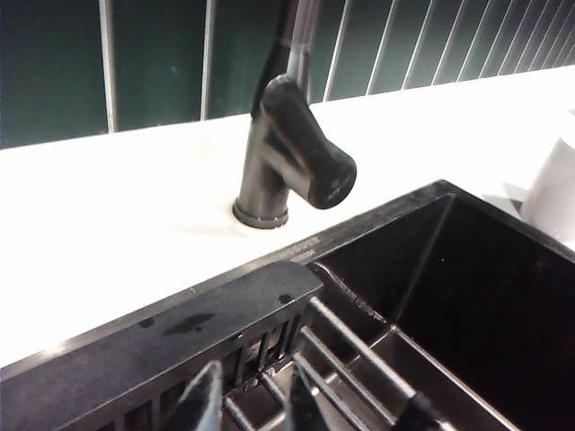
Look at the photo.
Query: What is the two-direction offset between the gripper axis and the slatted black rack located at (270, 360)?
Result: You'd move 1.0 cm to the left and 15.7 cm down.
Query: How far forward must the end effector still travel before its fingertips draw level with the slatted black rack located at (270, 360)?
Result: Something like 14.5 cm.
